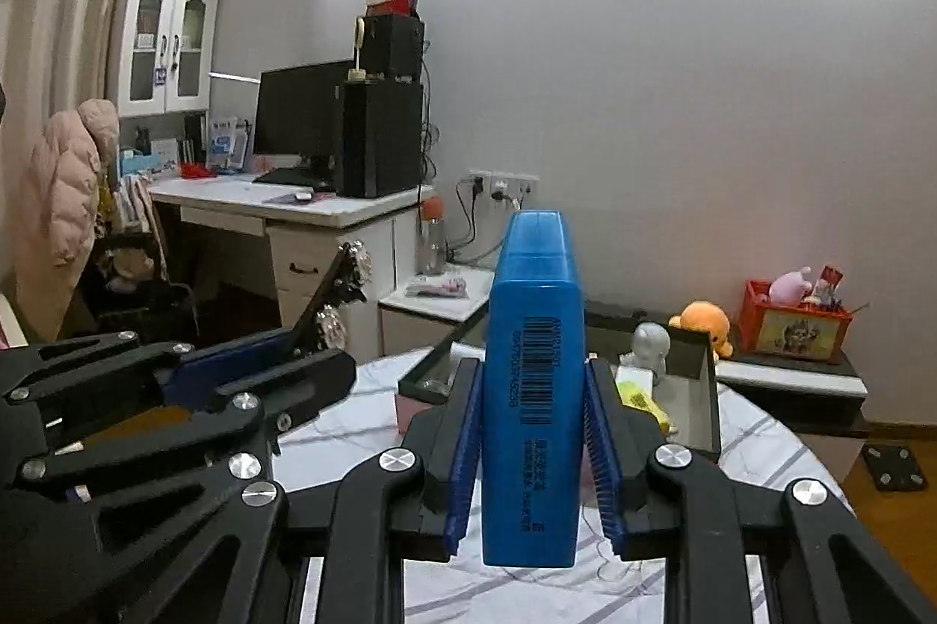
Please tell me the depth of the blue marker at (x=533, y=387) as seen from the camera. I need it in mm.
Looks like 105 mm.
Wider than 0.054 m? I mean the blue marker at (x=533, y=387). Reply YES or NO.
NO.
